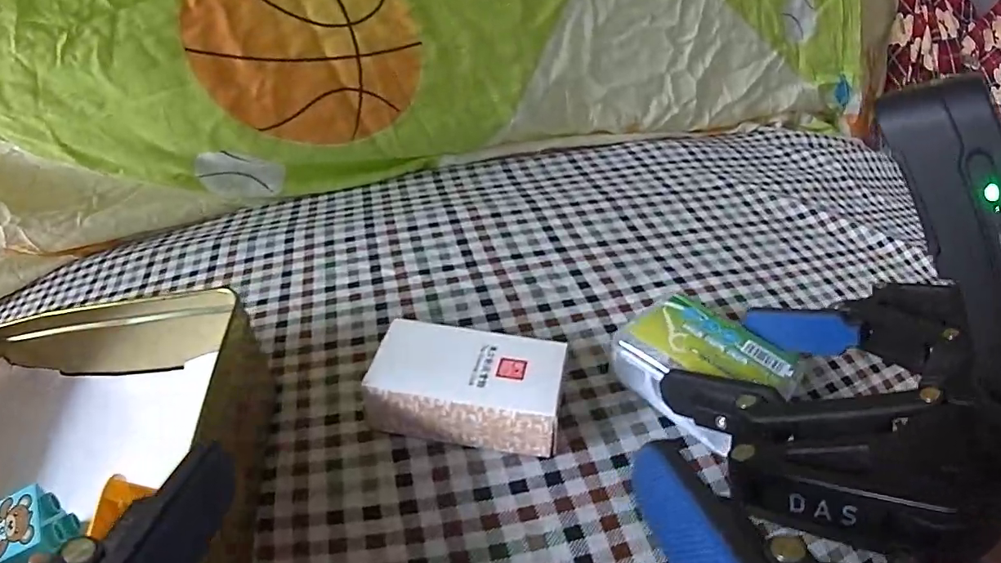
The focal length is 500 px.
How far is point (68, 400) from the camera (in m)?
0.216
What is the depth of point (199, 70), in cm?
27.0
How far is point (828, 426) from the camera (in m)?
0.103
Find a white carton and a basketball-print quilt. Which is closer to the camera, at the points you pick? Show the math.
White carton: at (467, 387), depth ≈ 18.2 cm
Basketball-print quilt: at (300, 32), depth ≈ 27.6 cm
Depths: 18.2 < 27.6
Answer: white carton
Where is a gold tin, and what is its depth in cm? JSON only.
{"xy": [234, 318], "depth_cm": 18.7}
